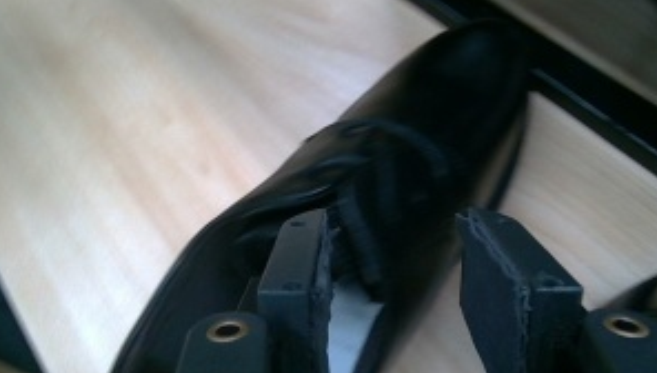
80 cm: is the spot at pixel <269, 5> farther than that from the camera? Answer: No
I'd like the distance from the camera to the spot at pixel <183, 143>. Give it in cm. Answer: It's about 31.0 cm away.
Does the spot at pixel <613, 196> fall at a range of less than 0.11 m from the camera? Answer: No
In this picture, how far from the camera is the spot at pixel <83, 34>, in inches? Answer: 14.7 in.
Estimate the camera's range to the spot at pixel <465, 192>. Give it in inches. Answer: 7.8 in.
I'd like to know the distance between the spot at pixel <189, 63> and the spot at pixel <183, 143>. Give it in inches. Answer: Estimated: 2.6 in.
